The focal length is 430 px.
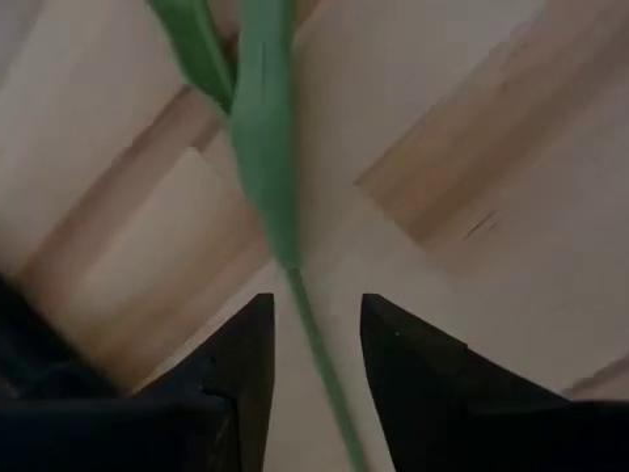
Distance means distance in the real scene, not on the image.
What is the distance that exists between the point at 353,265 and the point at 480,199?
0.042 metres

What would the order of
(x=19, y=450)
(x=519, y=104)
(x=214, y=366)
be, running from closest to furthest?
(x=19, y=450)
(x=214, y=366)
(x=519, y=104)

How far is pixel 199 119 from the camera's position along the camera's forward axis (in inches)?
5.31

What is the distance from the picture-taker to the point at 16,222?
0.527ft

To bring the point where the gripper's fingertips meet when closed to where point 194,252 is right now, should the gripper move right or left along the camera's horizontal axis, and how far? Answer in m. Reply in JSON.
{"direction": "left", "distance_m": 0.044}

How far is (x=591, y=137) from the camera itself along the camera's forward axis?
0.117 meters

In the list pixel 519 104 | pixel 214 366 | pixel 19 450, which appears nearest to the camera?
pixel 19 450

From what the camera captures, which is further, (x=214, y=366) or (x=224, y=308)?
(x=224, y=308)

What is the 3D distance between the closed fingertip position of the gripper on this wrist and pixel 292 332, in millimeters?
42

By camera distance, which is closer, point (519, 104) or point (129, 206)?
point (519, 104)

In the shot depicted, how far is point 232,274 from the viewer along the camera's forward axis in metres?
0.148

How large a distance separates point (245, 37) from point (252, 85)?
13mm

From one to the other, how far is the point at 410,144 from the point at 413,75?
19 millimetres

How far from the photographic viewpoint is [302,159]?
0.132 m

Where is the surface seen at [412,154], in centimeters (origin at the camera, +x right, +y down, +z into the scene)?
(2.8, -2.4, 12.6)

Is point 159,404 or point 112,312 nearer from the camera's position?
point 159,404

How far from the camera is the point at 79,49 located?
5.38 inches

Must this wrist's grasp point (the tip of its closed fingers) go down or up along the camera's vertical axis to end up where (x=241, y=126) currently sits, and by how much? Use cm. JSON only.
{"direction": "up", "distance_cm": 5.2}

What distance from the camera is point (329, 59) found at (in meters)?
0.123

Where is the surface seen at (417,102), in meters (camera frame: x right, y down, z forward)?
(0.029, -0.037, 0.122)

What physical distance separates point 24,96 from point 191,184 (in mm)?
72

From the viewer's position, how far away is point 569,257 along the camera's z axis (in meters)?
0.126

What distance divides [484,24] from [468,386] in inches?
3.74

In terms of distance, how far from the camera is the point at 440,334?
0.269 ft

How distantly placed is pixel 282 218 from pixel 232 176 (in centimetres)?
2.3

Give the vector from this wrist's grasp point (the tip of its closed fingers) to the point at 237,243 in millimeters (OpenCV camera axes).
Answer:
(-28, -18, 34)

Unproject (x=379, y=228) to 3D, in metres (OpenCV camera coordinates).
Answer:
(0.020, -0.002, 0.134)
